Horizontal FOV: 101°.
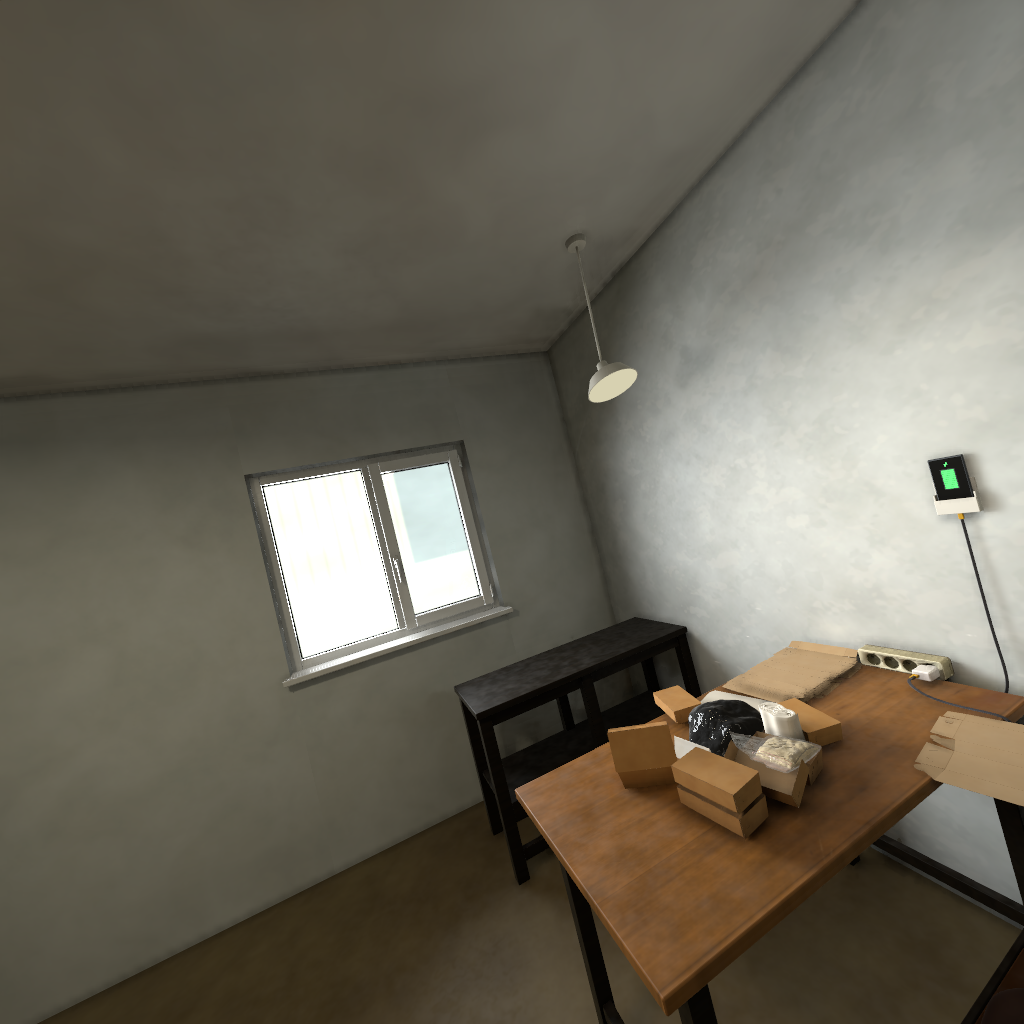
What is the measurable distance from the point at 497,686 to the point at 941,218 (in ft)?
7.165

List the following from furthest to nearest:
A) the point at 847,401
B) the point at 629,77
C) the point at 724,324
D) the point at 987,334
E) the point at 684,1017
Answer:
the point at 724,324, the point at 847,401, the point at 629,77, the point at 987,334, the point at 684,1017

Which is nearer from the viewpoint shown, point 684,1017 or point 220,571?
point 684,1017

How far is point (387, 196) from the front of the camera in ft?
4.378

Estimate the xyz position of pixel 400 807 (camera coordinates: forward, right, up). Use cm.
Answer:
(225.1, -59.8, -158.6)

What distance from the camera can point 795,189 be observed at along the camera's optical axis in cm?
132.7

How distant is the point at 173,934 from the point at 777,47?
3.959 meters

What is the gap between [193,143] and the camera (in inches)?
40.98

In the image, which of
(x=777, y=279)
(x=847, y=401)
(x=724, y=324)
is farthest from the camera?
(x=724, y=324)

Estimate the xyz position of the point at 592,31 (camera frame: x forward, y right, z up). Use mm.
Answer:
(1014, 195, 1161)

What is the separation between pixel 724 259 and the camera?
5.219 feet

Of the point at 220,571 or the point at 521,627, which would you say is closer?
the point at 220,571

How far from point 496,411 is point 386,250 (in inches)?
49.17

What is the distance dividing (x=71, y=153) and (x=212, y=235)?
33.8 cm

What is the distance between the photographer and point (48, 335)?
157.1 cm

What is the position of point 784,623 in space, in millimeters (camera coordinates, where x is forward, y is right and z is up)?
(1692, 1099, -450)

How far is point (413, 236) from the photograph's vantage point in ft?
5.027

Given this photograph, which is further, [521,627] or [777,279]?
[521,627]

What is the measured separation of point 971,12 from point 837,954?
2.472 meters

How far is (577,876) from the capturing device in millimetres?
871

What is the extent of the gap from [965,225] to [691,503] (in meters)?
1.208

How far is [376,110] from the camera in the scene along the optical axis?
42.14 inches

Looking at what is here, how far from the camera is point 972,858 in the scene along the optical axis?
1283 mm
